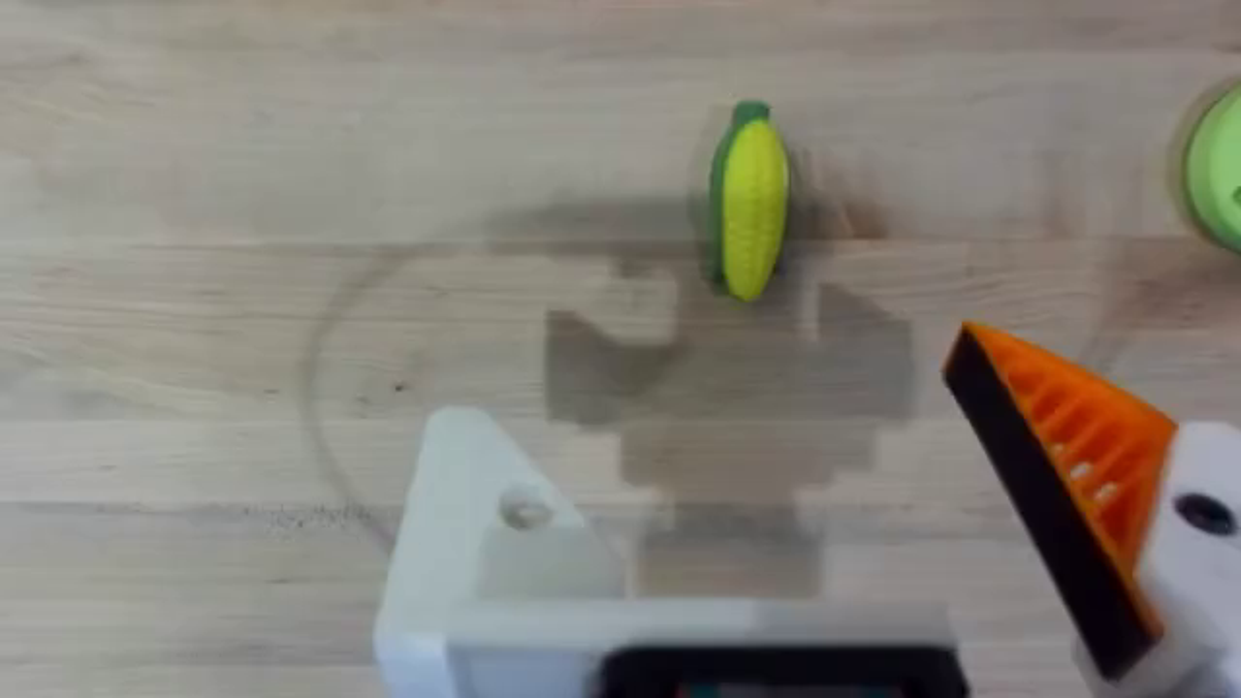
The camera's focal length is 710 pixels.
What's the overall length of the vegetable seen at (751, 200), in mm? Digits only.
96

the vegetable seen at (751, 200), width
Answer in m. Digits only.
0.039

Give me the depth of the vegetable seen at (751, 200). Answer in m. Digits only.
0.328

